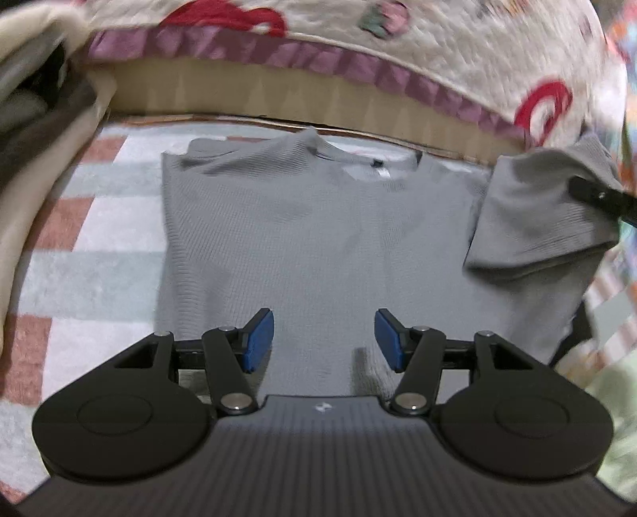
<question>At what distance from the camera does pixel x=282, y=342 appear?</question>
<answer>172 millimeters</answer>
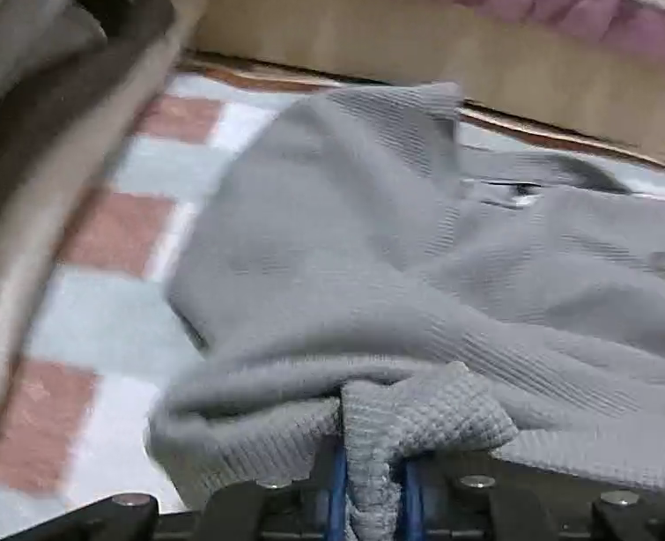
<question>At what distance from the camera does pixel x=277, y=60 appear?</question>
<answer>535 millimeters</answer>
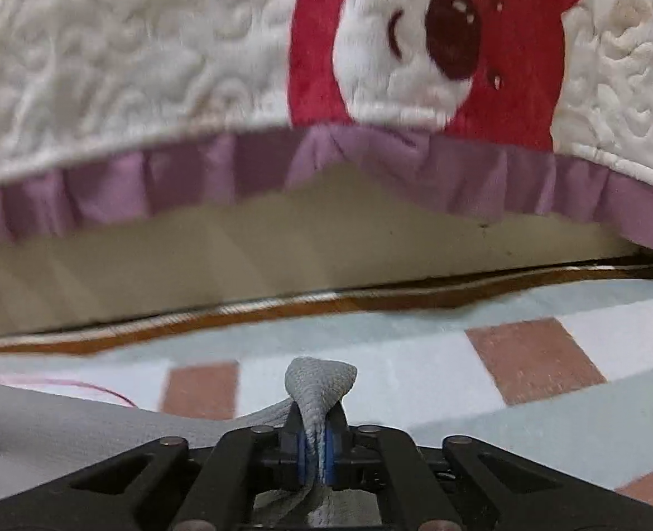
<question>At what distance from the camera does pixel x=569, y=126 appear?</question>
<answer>239 millimeters</answer>
